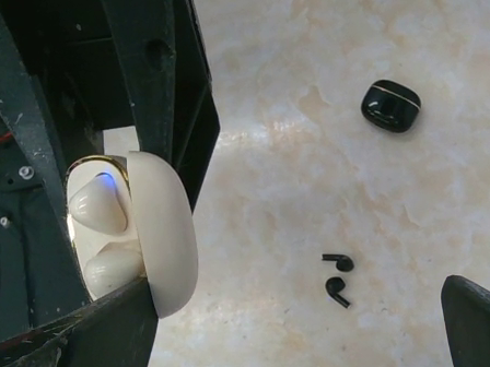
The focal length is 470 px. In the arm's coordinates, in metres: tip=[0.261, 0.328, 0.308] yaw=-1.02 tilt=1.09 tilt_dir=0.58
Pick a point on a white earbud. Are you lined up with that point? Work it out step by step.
White earbud: pixel (95, 210)
Where the gripper would land if it went straight down: (320, 315)
Gap right in the image ≈ -0.062 m
Gap up in the image ≈ 0.022 m
Image right, in the arm's axes = (cos(yaw), sin(yaw)) = (cos(-1.02), sin(-1.02)) = (0.523, -0.852)
Image up, in the arm's axes = (-sin(yaw), cos(yaw)) = (0.852, 0.523)
Move = gap right × image right + gap up × image up = -0.062 × (0.523, -0.852) + 0.022 × (0.852, 0.523) = (-0.014, 0.064) m
Goal = tip + move = (0.261, 0.328) + (-0.014, 0.064) = (0.247, 0.392) m
Length of the move = √((-0.014)² + 0.064²) = 0.066 m
Lined up (within 0.02 m)? 0.066 ≥ 0.02, so no
